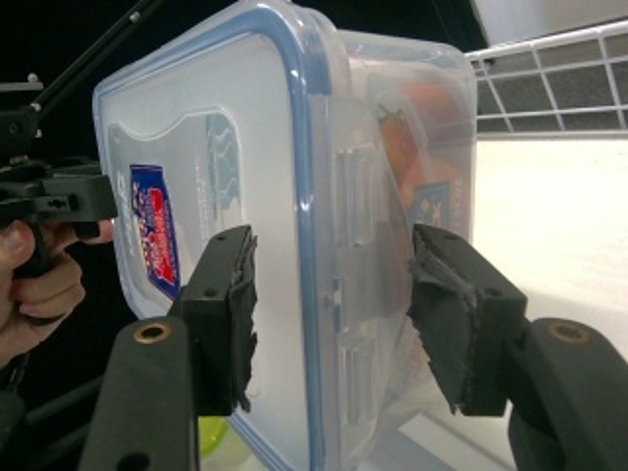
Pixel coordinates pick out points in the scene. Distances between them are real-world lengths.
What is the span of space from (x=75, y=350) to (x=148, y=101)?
4.051 ft

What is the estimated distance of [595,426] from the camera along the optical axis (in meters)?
0.051

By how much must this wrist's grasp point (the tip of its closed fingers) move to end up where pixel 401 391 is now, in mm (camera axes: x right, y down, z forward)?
(22, 40, 16)

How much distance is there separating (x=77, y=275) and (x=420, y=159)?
0.266 meters

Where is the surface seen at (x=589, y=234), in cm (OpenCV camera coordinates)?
(24.5, -0.1, 38.8)

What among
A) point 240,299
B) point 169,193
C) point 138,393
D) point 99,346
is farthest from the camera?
point 99,346

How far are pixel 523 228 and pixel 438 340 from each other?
392 millimetres

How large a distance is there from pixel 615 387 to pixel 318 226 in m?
0.055

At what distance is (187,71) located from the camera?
14.4 centimetres

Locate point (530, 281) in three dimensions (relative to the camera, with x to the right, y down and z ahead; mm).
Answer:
(193, 41, 387)

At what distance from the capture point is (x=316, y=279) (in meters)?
0.092

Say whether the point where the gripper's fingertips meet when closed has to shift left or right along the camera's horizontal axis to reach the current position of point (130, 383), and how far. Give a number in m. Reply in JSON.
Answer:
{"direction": "left", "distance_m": 0.028}

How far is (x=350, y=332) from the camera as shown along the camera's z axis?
99 millimetres

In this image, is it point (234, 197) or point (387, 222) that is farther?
point (234, 197)

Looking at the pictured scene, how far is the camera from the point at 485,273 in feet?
0.259

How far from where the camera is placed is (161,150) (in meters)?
0.185

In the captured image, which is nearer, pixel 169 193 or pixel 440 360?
pixel 440 360

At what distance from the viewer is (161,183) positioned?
194mm

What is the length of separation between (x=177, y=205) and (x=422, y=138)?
11.0 centimetres

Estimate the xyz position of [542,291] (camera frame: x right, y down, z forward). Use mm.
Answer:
(196, 48, 374)

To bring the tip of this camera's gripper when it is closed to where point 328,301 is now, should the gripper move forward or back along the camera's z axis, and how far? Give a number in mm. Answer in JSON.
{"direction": "back", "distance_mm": 18}

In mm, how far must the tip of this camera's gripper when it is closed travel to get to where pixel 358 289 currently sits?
16

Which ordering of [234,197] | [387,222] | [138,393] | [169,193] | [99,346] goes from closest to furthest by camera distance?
[138,393]
[387,222]
[234,197]
[169,193]
[99,346]

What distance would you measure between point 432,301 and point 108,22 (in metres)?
1.230

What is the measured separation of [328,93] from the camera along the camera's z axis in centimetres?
8.7

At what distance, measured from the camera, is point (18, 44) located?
0.947 m

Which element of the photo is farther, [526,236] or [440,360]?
[526,236]
